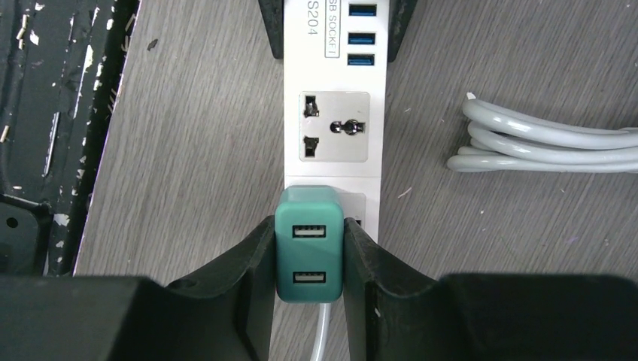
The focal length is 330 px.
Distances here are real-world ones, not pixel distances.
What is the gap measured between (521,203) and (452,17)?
118 millimetres

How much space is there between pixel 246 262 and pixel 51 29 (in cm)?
18.2

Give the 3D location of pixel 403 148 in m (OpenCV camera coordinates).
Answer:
(0.052, -0.021, 0.192)

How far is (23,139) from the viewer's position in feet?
0.604

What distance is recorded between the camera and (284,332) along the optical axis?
214mm

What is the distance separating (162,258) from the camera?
7.95 inches

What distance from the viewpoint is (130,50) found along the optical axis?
0.581 ft

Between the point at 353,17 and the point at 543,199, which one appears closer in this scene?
the point at 353,17

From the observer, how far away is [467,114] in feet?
0.508

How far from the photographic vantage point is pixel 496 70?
7.26 inches

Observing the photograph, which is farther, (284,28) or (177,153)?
(177,153)

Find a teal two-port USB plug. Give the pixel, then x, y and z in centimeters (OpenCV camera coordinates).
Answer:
(308, 244), at (-0.2, 2.2, 12.1)

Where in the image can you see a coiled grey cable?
[549, 143]

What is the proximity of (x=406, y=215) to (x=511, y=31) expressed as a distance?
0.392ft

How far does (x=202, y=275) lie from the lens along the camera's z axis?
3.17 inches

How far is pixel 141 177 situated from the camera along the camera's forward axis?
0.628 feet

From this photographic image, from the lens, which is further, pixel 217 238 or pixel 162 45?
pixel 217 238

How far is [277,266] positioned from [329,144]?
0.065 m

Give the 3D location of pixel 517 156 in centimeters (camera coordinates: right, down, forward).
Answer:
(9.4, -1.3, 14.9)
